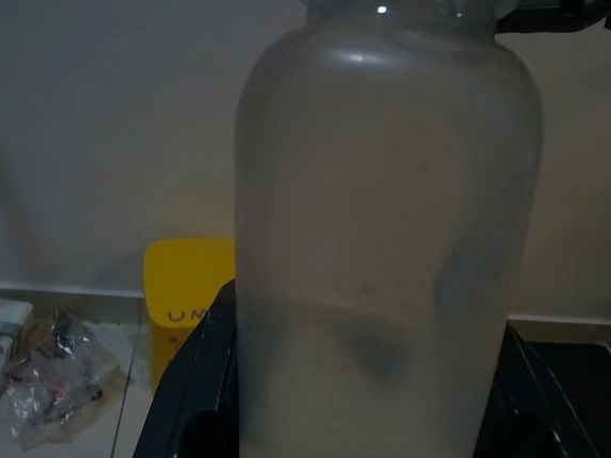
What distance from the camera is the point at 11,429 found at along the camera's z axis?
2.545ft

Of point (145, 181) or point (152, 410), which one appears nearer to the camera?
point (152, 410)

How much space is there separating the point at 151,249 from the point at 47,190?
21.9 cm

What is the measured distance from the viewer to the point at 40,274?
914 mm

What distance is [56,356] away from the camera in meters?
0.82

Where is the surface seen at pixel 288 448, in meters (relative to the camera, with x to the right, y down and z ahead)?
(-0.003, 0.037, 0.070)

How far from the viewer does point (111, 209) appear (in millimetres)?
837

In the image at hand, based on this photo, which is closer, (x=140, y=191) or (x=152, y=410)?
(x=152, y=410)

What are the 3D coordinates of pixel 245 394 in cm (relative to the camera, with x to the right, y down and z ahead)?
(-1.0, 2.7, 7.0)

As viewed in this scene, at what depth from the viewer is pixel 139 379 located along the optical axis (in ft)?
2.99

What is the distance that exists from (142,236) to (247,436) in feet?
2.85

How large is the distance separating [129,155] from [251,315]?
793mm

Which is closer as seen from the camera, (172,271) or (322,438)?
(322,438)

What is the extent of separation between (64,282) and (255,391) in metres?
1.01

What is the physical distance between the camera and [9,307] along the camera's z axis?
88.7cm

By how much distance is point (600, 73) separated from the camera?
767 mm

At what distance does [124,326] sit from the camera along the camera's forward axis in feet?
3.30

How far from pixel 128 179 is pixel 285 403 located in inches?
32.09

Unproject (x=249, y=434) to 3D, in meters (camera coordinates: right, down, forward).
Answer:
(-0.009, 0.035, 0.071)

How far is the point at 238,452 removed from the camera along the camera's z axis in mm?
69
